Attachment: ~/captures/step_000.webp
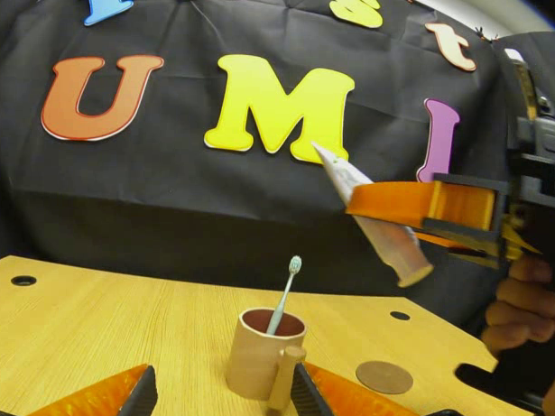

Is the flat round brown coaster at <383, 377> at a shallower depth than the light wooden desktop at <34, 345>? No.
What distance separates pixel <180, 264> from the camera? 59.5 cm.
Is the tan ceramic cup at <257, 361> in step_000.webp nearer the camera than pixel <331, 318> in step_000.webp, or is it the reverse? The tan ceramic cup at <257, 361> in step_000.webp.
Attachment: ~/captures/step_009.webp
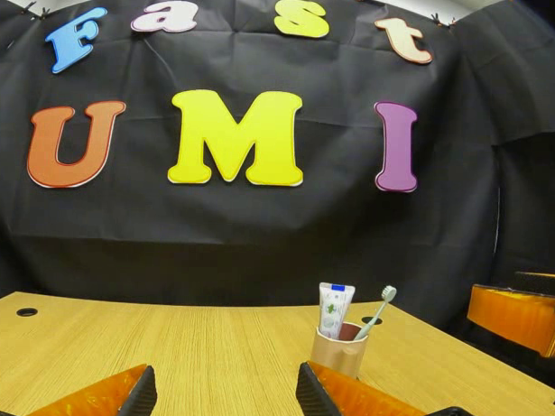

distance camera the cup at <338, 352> 37.5 cm.
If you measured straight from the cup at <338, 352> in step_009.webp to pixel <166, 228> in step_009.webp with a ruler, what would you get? 57.6 cm.
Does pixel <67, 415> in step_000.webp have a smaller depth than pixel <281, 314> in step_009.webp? Yes.
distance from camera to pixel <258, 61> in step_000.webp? 66.0 cm.
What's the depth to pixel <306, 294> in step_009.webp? 81.6 cm.
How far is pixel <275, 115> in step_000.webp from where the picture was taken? 65.9 cm.
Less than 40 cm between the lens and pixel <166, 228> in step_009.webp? No.
